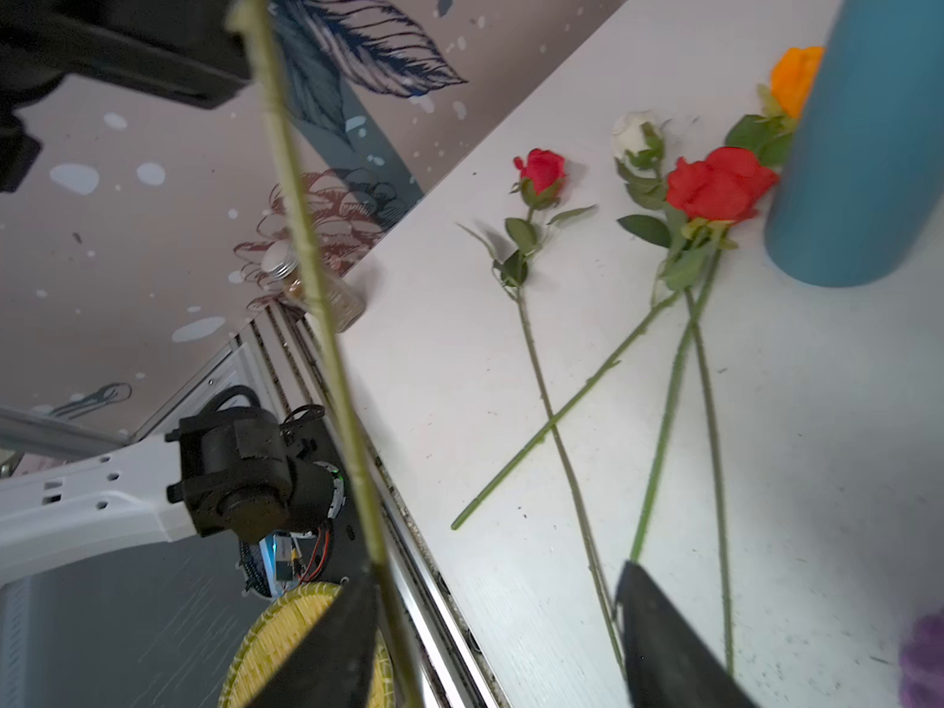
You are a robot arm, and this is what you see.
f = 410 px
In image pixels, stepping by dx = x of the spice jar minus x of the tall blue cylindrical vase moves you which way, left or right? left
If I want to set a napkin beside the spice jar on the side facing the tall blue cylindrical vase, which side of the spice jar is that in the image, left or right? right
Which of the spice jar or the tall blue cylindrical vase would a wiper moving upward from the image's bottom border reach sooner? the spice jar
